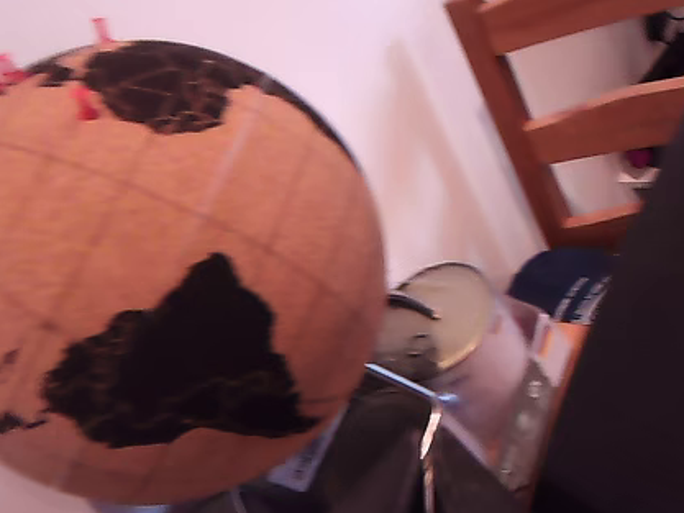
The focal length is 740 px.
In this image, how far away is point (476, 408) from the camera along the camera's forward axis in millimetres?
511

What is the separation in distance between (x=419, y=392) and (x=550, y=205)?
0.403 metres

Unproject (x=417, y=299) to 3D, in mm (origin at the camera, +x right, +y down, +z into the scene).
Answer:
(56, 32, 544)

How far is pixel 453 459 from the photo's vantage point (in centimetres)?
11.5

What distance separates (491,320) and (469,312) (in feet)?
0.058

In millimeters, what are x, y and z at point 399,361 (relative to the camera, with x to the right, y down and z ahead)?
(40, 74, 515)

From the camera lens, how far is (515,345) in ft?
1.729

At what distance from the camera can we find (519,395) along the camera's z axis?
531 millimetres

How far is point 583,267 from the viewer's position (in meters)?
0.744

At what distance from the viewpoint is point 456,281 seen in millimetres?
537

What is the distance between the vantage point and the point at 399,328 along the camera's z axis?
1.752ft

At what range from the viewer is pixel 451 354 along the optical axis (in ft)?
1.630

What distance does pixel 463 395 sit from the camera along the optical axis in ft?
1.654

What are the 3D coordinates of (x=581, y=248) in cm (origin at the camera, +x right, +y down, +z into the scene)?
(25.8, -0.9, 78.7)
